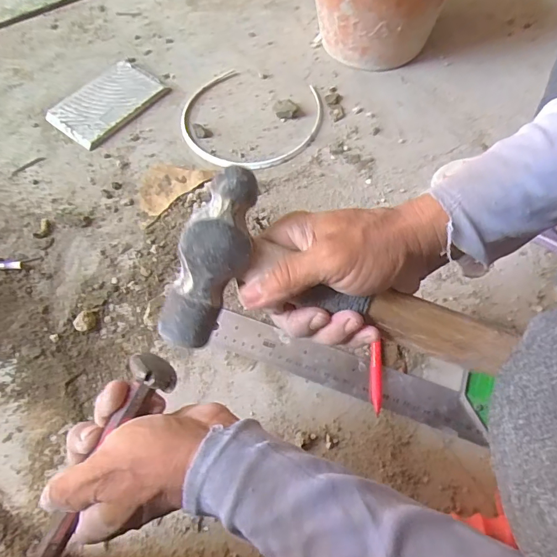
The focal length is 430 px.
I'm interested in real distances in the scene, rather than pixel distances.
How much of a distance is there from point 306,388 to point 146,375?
221mm

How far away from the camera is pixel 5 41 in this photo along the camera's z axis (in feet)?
2.248

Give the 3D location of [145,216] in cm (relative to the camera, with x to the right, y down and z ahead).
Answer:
(-16.2, -7.5, 52.9)

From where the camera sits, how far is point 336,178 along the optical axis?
1.829 ft

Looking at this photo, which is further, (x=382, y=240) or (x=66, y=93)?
(x=66, y=93)

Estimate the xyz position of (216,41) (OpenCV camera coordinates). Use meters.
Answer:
(-0.097, -0.372, 0.681)

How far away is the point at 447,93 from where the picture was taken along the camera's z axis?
0.617 m

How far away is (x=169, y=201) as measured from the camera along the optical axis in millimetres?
536

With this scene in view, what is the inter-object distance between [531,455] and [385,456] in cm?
32.1

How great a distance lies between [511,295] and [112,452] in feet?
1.412

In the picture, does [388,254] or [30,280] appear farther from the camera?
[30,280]

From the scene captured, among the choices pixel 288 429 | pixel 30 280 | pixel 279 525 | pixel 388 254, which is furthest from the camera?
pixel 30 280

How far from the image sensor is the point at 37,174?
565 millimetres

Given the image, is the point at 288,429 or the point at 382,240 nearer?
the point at 382,240

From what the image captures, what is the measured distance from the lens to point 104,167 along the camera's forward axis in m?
0.570

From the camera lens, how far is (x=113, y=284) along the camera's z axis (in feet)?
1.604

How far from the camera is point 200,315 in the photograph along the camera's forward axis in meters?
0.258

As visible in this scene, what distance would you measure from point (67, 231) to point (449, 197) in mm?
439

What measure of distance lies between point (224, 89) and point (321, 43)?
0.574ft

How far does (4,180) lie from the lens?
56.0 centimetres

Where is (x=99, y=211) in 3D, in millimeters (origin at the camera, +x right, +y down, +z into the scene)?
(-221, -83, 535)

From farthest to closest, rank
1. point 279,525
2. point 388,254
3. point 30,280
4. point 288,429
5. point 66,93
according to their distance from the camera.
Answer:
point 66,93 → point 30,280 → point 288,429 → point 388,254 → point 279,525

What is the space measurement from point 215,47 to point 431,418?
0.606m
